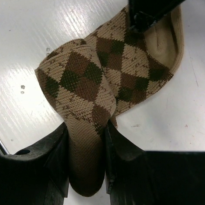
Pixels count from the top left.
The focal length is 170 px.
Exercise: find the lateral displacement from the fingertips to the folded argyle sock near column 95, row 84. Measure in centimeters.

right by 0.6 cm

